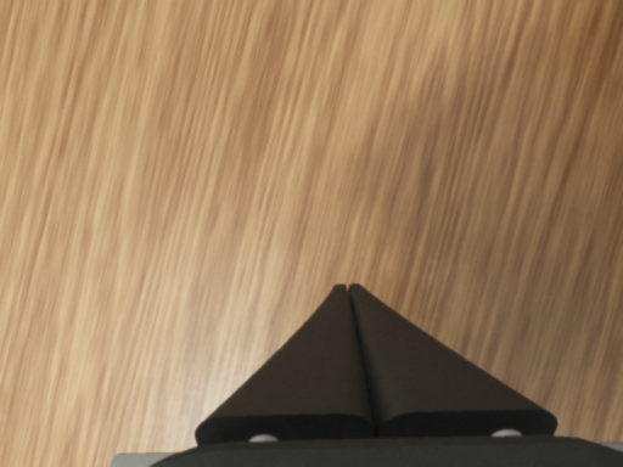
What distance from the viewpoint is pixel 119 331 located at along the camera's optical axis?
0.164 m

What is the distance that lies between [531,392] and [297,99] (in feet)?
0.502

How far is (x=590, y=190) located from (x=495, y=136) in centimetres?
4.1

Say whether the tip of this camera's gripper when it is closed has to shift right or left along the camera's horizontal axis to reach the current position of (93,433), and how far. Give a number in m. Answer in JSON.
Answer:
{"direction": "left", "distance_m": 0.111}

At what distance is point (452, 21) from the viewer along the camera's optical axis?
0.478 feet

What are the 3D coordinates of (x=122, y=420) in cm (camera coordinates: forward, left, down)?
(16.5, 8.7, 8.5)

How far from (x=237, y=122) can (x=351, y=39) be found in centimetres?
5.9

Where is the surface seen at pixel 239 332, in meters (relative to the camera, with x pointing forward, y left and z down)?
(0.158, 0.032, 0.043)

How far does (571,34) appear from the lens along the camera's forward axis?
14.0cm

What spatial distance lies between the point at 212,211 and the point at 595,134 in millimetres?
158

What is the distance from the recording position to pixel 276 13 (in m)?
0.154

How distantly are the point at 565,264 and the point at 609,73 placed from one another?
0.248 feet

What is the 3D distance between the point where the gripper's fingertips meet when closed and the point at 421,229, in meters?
0.062

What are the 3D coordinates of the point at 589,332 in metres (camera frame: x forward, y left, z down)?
(0.140, -0.108, 0.039)

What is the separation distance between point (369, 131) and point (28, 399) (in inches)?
7.88

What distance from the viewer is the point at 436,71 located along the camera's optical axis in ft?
0.481

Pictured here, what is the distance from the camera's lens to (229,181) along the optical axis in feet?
0.517

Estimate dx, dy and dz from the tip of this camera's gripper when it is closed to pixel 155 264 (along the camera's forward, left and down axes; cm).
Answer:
(5.9, 8.0, -0.7)

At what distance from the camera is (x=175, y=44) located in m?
0.160

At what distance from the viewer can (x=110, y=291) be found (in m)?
0.165

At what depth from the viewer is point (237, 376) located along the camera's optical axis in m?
0.158

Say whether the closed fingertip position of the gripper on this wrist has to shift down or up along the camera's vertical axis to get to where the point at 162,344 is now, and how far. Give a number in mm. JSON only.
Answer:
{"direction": "down", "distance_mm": 29}
